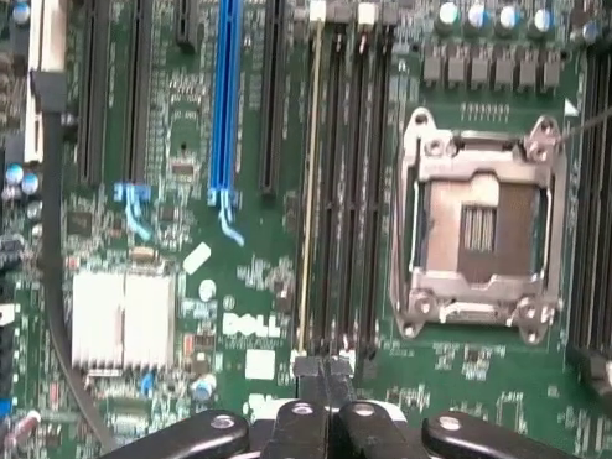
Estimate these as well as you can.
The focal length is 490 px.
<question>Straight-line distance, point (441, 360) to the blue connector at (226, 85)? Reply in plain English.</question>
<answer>Point (441, 360) and the blue connector at (226, 85) are 0.158 m apart.</answer>
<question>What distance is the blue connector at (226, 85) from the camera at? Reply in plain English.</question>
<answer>The blue connector at (226, 85) lies at roughly 0.214 m from the camera.</answer>
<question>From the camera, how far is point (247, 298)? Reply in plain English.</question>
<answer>From the viewpoint of this photo, point (247, 298) is 0.224 m away.</answer>
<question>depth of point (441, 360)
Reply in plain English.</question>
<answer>In this image, the depth of point (441, 360) is roughly 0.225 m.</answer>
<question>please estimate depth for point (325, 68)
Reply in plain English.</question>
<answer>Point (325, 68) is at a depth of 0.218 m.</answer>
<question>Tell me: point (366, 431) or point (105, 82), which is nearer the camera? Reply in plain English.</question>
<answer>Comparing how far point (366, 431) and point (105, 82) are from the camera, the nearer is point (366, 431).</answer>
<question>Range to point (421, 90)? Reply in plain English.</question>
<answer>Point (421, 90) sits 0.221 m from the camera.</answer>
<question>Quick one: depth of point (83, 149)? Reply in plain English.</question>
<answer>The depth at point (83, 149) is 0.215 m.</answer>
